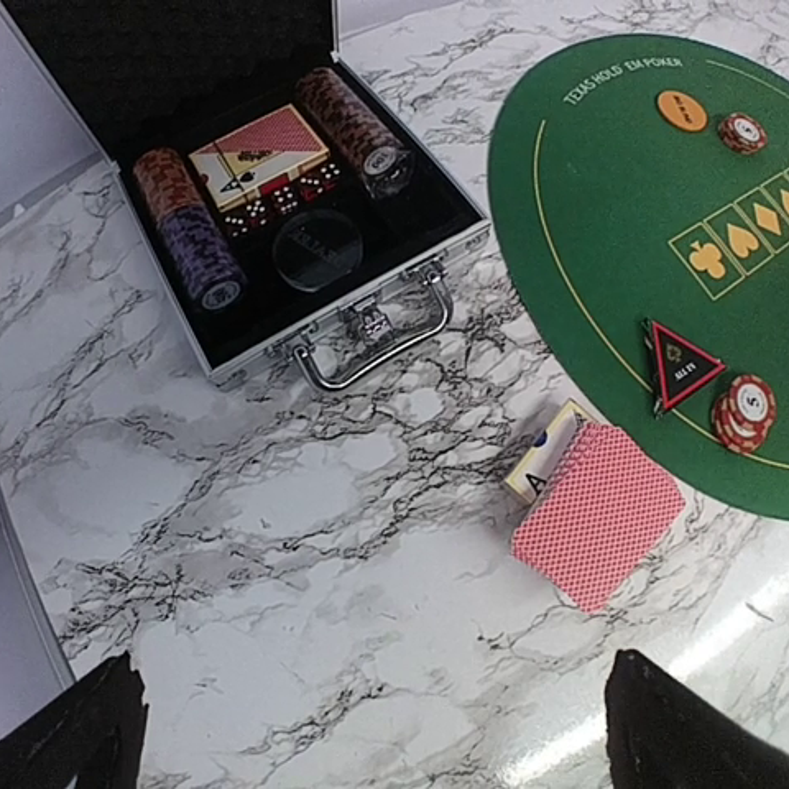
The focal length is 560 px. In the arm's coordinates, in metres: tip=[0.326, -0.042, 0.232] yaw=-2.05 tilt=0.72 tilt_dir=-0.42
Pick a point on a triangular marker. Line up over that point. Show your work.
Triangular marker: at (687, 369)
Going straight down, the gripper lands at: (394, 607)
Offset right in the picture ≈ 0.199 m
Offset up in the picture ≈ 0.137 m
Picture right, in the arm's axes = (cos(yaw), sin(yaw)) = (cos(-2.05), sin(-2.05)) = (-0.461, -0.887)
Picture up, in the arm's axes = (-sin(yaw), cos(yaw)) = (0.887, -0.461)
Move = offset right * picture right + offset up * picture up = 0.199 * (-0.461, -0.887) + 0.137 * (0.887, -0.461) = (0.030, -0.240) m
Goal = tip + move = (0.326, -0.042) + (0.030, -0.240) = (0.356, -0.282) m
Length of the move = sqrt(0.030^2 + (-0.240)^2) = 0.242 m
Already lined up (within 0.02 m)? 0.242 >= 0.02, so no
